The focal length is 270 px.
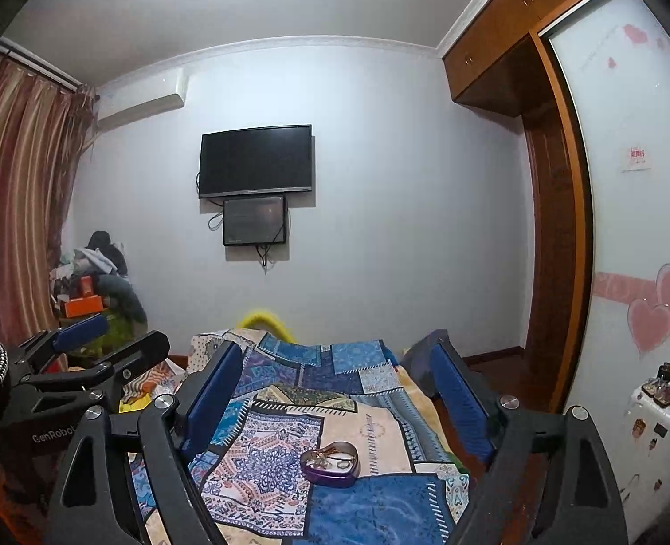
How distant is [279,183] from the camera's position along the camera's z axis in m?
1.546

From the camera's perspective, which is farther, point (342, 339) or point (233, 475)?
point (342, 339)

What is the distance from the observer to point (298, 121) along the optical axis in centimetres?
157.9

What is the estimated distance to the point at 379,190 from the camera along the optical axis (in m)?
1.660

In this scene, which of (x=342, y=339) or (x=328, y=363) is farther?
(x=342, y=339)

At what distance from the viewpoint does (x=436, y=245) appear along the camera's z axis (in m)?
1.723

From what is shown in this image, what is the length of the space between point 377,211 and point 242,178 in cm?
85.3

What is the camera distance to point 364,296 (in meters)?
1.720

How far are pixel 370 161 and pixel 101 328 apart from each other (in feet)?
5.598

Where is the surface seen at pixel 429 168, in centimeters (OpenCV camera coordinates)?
(63.2, -69.6, 166.9)

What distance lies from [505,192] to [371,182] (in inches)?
42.03

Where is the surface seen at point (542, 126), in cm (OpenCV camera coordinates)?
(156.9, -110.6, 140.6)

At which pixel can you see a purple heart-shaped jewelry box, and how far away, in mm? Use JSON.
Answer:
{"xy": [330, 464], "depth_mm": 376}

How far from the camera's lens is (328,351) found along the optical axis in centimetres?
106.4

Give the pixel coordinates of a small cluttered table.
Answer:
(666, 397)

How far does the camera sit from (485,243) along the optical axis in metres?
1.753

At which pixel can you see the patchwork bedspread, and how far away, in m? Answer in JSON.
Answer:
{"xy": [386, 504], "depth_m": 0.279}

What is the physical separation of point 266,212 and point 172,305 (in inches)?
35.87

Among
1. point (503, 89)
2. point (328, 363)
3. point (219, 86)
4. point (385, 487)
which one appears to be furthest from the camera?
point (219, 86)

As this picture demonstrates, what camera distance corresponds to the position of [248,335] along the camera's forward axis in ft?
3.313
